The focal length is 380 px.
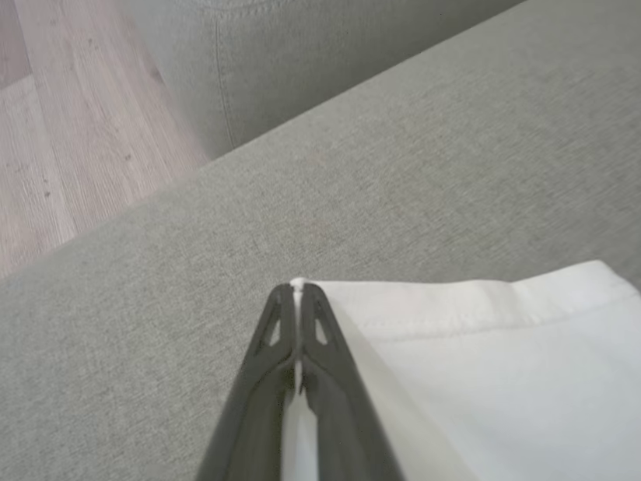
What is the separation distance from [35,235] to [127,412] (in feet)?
2.113

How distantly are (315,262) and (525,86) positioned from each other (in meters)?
0.142

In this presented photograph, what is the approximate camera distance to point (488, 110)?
0.195 meters

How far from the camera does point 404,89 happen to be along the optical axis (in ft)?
0.719

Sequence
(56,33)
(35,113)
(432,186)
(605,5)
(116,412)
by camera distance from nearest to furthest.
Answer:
(116,412)
(432,186)
(605,5)
(35,113)
(56,33)

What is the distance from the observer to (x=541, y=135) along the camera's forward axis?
0.596ft

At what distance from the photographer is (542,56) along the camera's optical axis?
0.210 meters

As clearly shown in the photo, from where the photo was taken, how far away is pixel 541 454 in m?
0.117

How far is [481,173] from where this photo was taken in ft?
0.578

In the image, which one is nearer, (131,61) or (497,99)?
(497,99)

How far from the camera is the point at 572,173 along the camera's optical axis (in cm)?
16.9

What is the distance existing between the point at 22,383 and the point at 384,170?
7.70 inches

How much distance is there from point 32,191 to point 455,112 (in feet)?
2.497

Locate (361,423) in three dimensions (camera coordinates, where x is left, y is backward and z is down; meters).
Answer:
(-0.007, -0.062, 0.031)

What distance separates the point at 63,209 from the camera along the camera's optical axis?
2.116 ft

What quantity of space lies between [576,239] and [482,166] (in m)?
0.049

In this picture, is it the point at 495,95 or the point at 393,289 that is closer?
the point at 393,289

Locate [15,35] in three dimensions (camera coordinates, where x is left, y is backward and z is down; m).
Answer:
(0.721, -0.853, -0.488)

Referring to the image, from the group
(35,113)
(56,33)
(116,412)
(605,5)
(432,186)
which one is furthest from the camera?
(56,33)

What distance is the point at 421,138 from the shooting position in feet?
0.636

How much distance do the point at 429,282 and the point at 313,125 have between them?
11.3cm

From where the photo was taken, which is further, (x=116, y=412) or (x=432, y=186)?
(x=432, y=186)

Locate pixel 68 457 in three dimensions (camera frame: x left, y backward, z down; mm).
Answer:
(103, -141, 88)
